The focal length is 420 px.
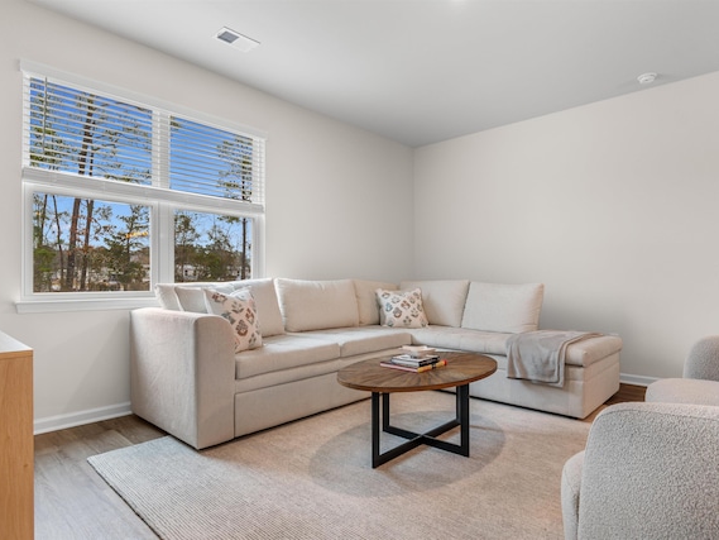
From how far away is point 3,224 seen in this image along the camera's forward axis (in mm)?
2484

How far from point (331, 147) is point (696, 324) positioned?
377cm

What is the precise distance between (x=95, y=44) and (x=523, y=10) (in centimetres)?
283

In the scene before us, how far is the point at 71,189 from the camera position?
9.07ft

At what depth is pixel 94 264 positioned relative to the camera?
115 inches

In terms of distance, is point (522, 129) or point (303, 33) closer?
point (303, 33)

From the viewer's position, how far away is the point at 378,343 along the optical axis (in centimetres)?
346

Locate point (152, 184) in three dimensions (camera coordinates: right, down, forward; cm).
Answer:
(-157, -65, 315)

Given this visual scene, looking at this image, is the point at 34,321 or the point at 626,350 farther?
the point at 626,350

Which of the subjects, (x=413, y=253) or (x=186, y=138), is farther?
(x=413, y=253)

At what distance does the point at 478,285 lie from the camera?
417cm

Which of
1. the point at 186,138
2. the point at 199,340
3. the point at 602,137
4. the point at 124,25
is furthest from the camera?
the point at 602,137

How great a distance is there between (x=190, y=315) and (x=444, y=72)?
2730 millimetres

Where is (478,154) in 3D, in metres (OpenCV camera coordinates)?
(1.39, -1.35, 4.88)

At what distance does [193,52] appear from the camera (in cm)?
313

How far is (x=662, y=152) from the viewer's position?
369 centimetres

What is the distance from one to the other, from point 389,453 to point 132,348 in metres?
1.94

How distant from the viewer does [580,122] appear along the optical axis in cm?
413

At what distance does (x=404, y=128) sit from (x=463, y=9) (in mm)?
2187

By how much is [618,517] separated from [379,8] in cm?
278

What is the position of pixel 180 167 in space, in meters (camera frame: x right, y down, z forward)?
(-1.44, -0.82, 3.34)

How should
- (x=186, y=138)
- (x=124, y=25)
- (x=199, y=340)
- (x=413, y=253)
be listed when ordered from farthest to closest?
(x=413, y=253) → (x=186, y=138) → (x=124, y=25) → (x=199, y=340)

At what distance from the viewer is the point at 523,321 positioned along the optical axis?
3.70 metres
